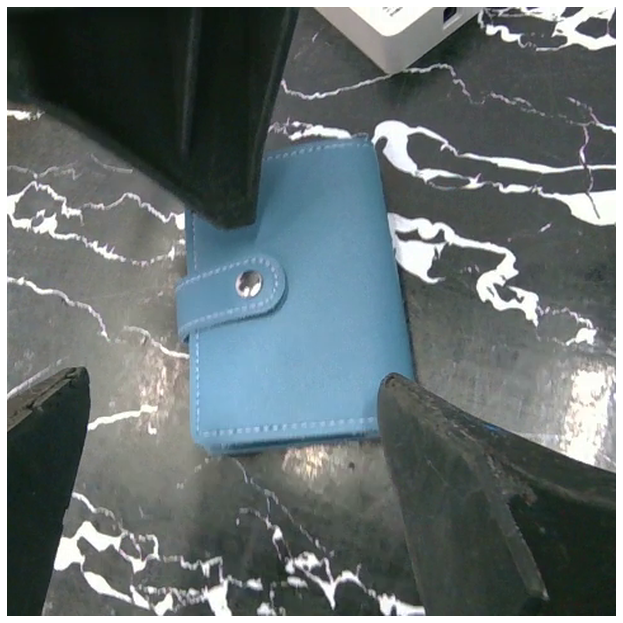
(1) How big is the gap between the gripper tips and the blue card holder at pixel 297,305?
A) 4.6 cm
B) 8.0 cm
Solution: A)
